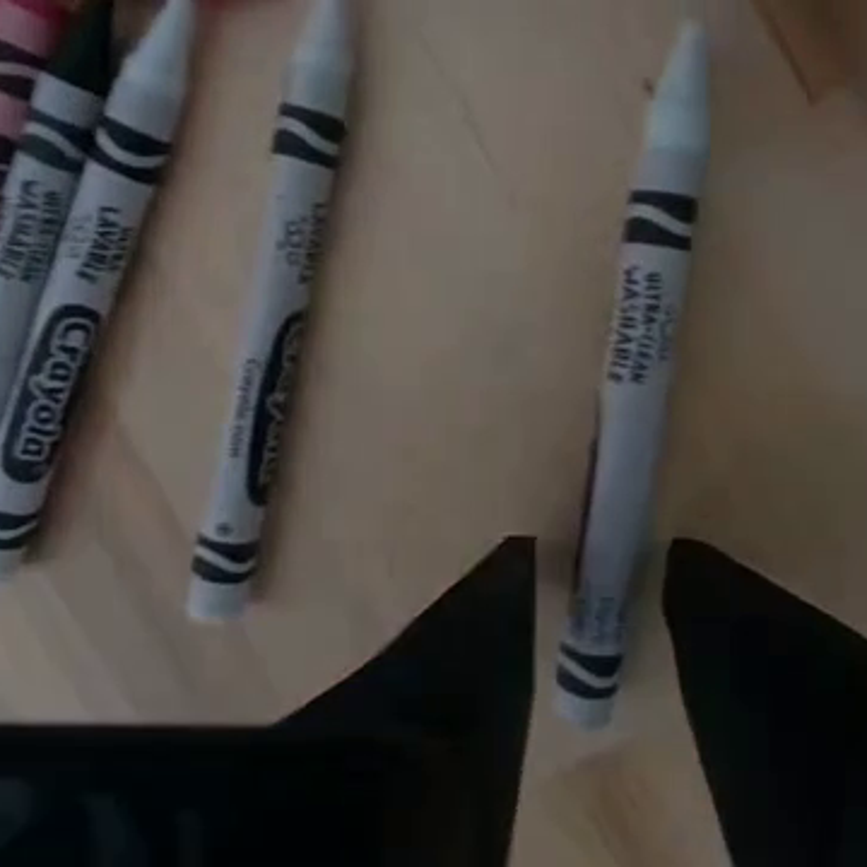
The separation between the fingertips and the white-grey crayon near 309,124 measures 73 mm.
From the hand's current position, the grey crayon near 80,73 is to the left.
In the gripper's camera frame, the direction toward the grey crayon near 80,73 is up.
The approach-axis offset between the TCP and the grey crayon near 80,73 is 20 mm.
